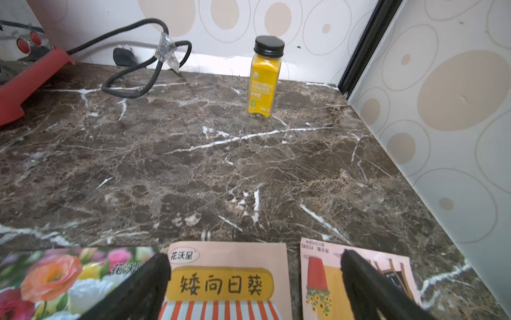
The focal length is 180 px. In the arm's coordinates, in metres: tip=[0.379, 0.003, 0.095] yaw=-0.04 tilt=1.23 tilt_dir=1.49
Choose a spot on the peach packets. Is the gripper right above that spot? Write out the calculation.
Peach packets: pixel (226, 276)
Spot straight below the gripper: (243, 291)
Gap right in the image: about -0.014 m
Gap up in the image: about 0.009 m
Image right, in the arm's axes = (cos(yaw), sin(yaw)) = (cos(-0.04), sin(-0.04)) = (0.999, -0.040)
Image up, in the arm's axes = (-sin(yaw), cos(yaw)) = (0.040, 0.999)
Move = gap right * image right + gap up * image up = -0.014 * (0.999, -0.040) + 0.009 * (0.040, 0.999) = (-0.014, 0.010) m
New position = tip + move = (0.379, 0.003) + (-0.014, 0.010) = (0.365, 0.013) m
Distance to move = sqrt((-0.014)^2 + 0.010^2) = 0.017 m
Lined up (within 0.02 m)? 0.017 < 0.02, so yes
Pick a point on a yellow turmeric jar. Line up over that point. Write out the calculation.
Yellow turmeric jar: pixel (264, 80)
Spot straight below the gripper: (243, 291)
Gap right in the image: about 0.014 m
Gap up in the image: about 0.234 m
Image right, in the arm's axes = (cos(yaw), sin(yaw)) = (cos(-0.04), sin(-0.04)) = (0.999, -0.040)
Image up, in the arm's axes = (-sin(yaw), cos(yaw)) = (0.040, 0.999)
Move = gap right * image right + gap up * image up = 0.014 * (0.999, -0.040) + 0.234 * (0.040, 0.999) = (0.023, 0.233) m
New position = tip + move = (0.379, 0.003) + (0.023, 0.233) = (0.402, 0.236) m
Distance to move = sqrt(0.023^2 + 0.233^2) = 0.234 m
Lined up to begin with (within 0.02 m)? 0.234 >= 0.02, so no
